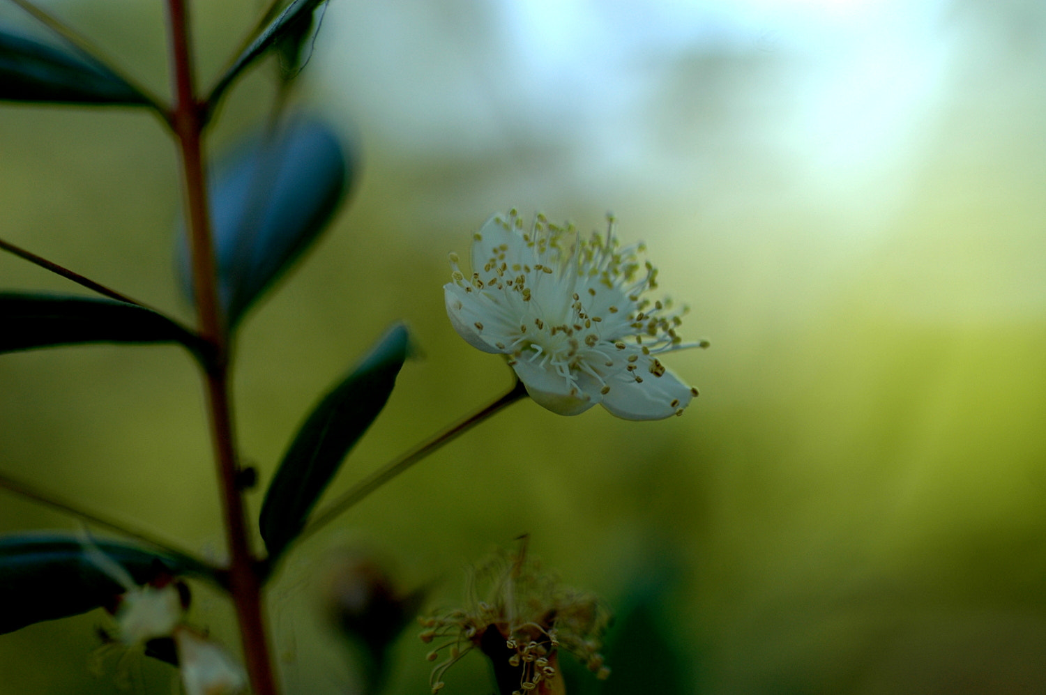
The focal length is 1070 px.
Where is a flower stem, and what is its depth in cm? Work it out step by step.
Location: (409, 459)
Opposite edges: (298, 536), (522, 385)
Size in the image = √((522 − 298)² + (536 − 385)²) = 270 px
Actual size ≈ 2.1 cm
Distance from the camera = focal length × actual size / size in the image = 1070 × 2.1 / 270 = 8.3 cm
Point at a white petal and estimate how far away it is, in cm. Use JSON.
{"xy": [646, 396], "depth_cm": 8.9}
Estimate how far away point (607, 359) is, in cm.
9.2
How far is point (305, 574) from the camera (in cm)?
11.2
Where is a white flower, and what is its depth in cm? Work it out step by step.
Location: (571, 319)
Opposite edges: (452, 254), (690, 398)
Size in the image = √((690 − 452)² + (398 − 254)²) = 278 px
Actual size ≈ 2.4 cm
Distance from the camera = focal length × actual size / size in the image = 1070 × 2.4 / 278 = 9.2 cm
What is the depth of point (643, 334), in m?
0.093
